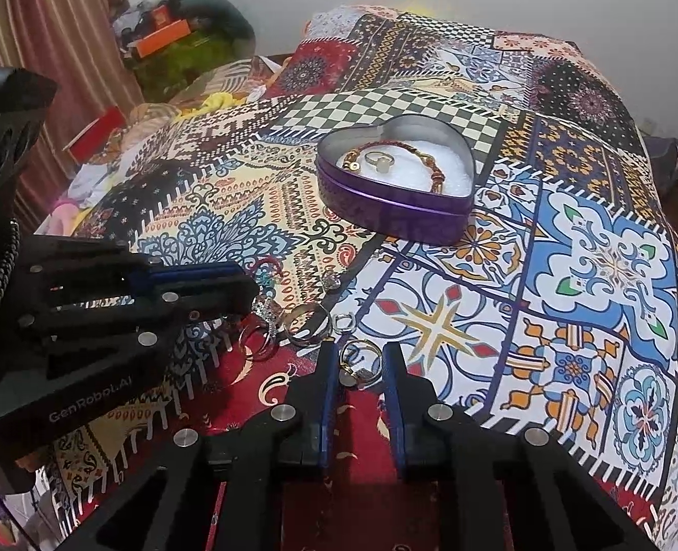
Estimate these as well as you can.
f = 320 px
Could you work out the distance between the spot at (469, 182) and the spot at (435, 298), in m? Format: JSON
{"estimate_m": 0.069}
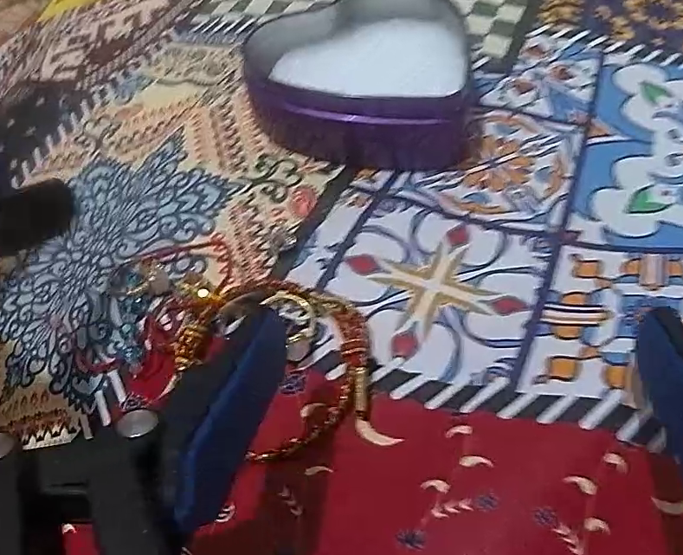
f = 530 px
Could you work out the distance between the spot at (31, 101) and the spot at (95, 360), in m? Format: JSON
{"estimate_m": 0.190}
